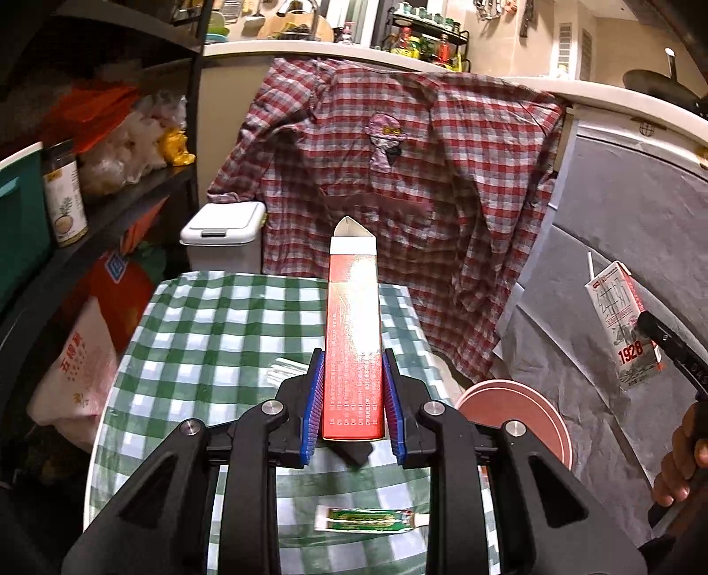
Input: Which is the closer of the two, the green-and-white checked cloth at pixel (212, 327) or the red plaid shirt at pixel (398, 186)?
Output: green-and-white checked cloth
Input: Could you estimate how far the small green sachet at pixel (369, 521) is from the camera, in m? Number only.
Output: 0.195
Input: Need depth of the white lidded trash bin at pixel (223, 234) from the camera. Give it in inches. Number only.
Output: 21.9
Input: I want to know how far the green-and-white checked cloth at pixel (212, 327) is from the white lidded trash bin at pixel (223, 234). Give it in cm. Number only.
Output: 27.2
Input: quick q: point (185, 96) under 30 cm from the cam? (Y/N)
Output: N
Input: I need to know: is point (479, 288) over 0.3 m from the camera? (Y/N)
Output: Y
